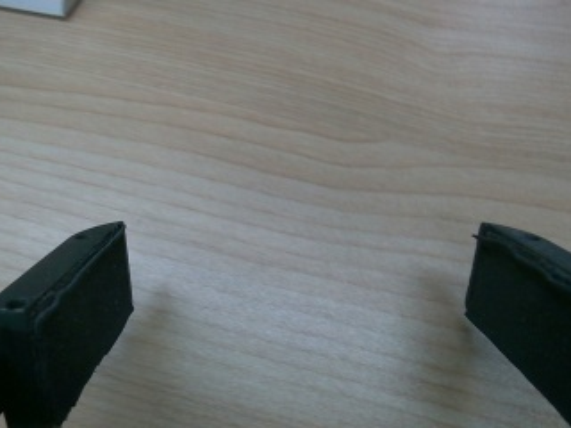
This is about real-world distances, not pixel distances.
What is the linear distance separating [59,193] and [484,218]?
0.13 metres

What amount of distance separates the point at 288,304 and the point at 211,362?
2.5cm

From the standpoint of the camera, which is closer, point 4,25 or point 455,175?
point 455,175

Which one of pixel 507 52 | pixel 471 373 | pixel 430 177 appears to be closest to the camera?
pixel 471 373

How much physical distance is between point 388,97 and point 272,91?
0.04 meters

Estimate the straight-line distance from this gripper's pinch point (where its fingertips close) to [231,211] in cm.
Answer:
2.1

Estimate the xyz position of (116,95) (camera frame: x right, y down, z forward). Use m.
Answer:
(-0.061, -0.043, 0.137)

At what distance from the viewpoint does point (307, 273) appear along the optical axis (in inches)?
4.35

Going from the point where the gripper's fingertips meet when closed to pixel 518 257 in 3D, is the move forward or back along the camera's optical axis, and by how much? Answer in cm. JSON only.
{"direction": "back", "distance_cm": 3.8}

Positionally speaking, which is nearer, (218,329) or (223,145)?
(218,329)

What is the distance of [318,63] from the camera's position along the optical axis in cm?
14.6

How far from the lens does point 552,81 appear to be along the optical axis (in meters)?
0.14

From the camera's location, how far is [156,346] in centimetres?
10.0

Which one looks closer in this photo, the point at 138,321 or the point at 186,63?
the point at 138,321

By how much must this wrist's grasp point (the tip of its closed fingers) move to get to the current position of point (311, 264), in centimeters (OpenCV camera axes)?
(0.5, 0.8, -0.1)

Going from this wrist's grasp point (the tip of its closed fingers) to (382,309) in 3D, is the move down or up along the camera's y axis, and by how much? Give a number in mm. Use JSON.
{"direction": "down", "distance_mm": 20}

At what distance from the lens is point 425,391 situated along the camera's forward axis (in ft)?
0.32

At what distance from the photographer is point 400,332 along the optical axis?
0.10 m

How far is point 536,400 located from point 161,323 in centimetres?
9.7

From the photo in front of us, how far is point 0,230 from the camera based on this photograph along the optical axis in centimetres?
11.3

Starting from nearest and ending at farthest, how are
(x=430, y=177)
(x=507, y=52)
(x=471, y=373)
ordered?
(x=471, y=373), (x=430, y=177), (x=507, y=52)

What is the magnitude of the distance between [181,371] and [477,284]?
0.07 metres

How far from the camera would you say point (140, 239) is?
0.372 feet

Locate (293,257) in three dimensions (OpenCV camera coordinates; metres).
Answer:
(0.002, 0.013, 0.112)

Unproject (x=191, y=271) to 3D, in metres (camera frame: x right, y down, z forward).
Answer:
(-0.027, 0.017, 0.110)

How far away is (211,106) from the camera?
5.34 inches
